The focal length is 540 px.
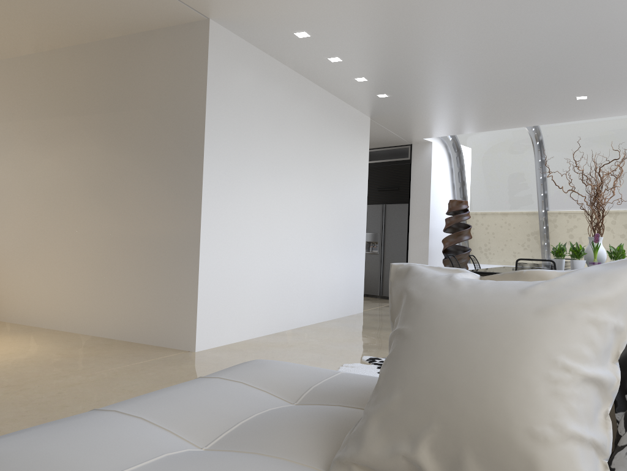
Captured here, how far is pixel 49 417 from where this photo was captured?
9.35ft

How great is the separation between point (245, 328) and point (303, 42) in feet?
9.29

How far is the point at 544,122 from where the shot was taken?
26.3 ft

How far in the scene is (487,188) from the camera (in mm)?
10213

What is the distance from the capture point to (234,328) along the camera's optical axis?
5.18 metres

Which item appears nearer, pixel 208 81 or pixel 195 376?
pixel 195 376

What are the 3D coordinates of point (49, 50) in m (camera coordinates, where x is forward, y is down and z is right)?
(5.72, -1.94, -2.78)

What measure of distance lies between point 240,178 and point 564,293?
4405mm

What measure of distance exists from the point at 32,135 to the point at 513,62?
16.7 feet

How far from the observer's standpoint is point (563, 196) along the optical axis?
9346mm

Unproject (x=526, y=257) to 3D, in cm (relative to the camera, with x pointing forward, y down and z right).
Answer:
(996, 41, 391)

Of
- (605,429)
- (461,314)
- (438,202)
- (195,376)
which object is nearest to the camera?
(605,429)

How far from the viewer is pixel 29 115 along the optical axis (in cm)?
583

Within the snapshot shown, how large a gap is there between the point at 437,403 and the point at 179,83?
4.46m

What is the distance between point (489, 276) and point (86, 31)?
5099 millimetres

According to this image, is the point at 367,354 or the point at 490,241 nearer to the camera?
the point at 367,354

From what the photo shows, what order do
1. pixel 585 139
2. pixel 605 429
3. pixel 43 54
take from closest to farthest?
pixel 605 429, pixel 43 54, pixel 585 139

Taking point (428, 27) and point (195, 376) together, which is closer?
point (195, 376)

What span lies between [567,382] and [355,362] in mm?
3697

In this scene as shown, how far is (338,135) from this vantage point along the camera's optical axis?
715 cm

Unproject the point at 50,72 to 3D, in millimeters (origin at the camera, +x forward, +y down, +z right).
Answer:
(5696, -1705, -2759)

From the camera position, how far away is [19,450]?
1177 millimetres

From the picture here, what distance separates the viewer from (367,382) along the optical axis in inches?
74.4
